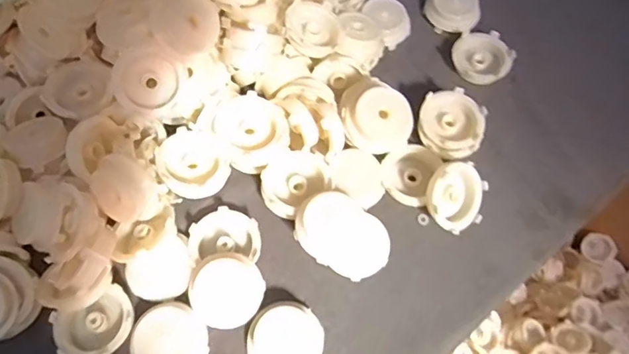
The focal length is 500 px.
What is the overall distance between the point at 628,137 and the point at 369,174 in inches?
9.31

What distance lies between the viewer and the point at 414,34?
49.4 centimetres

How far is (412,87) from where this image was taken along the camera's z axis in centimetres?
47.1

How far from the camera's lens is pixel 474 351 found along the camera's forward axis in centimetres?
76.9

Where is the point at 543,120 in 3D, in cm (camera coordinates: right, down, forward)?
(20.8, -5.1, 45.1)

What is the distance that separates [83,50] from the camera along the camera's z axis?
1.324 ft

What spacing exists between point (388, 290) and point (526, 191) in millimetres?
148

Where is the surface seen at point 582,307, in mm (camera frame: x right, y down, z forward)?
(443, 217, 823)

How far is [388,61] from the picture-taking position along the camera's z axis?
1.570 feet

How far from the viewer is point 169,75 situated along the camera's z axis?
1.279 ft

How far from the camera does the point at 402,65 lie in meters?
0.478

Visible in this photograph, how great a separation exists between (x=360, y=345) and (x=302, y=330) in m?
0.045

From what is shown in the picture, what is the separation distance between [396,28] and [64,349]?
390 millimetres

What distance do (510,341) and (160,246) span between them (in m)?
0.620

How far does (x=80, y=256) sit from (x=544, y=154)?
382 mm

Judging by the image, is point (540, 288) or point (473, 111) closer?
point (473, 111)

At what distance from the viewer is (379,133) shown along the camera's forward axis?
1.304 feet

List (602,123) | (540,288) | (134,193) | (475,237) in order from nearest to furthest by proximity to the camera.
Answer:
(134,193)
(475,237)
(602,123)
(540,288)

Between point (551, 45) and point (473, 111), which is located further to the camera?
point (551, 45)

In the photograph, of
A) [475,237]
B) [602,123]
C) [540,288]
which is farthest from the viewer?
[540,288]

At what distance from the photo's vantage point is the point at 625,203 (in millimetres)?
898

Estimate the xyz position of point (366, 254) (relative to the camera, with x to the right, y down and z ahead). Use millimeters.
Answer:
(41, 60, 388)
